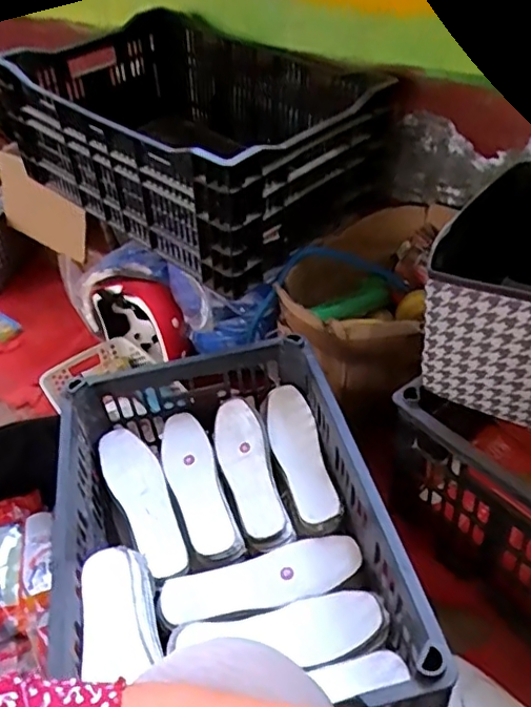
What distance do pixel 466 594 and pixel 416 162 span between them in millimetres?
731

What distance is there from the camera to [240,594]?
682 mm

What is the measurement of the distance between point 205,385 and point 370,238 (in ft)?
1.484

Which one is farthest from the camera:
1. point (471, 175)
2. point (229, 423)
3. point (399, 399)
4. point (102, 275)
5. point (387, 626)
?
point (102, 275)

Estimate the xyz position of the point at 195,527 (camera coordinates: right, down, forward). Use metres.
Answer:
(-0.089, 0.221, 0.751)

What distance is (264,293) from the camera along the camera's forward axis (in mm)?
963

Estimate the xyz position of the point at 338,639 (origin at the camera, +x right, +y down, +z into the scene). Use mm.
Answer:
(76, 298, 619)

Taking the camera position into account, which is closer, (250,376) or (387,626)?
(387,626)

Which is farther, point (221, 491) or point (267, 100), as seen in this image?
point (267, 100)

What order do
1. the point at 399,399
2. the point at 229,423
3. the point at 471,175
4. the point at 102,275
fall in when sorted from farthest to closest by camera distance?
the point at 102,275
the point at 471,175
the point at 229,423
the point at 399,399

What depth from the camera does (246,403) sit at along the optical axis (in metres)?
0.856

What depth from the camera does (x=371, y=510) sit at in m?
0.653

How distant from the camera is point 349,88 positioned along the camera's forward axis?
1037mm

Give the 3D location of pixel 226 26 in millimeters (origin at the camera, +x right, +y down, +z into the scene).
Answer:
(-75, -626, 1141)

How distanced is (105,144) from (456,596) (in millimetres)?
857

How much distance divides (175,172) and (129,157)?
0.114 meters

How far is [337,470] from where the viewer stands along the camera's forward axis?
29.42 inches

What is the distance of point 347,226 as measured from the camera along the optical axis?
1.063 meters

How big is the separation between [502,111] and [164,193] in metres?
0.547

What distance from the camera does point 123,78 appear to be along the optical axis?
1.194m

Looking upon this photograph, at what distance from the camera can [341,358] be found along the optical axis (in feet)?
2.923

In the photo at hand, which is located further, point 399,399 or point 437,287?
point 399,399

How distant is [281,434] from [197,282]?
31.6 cm
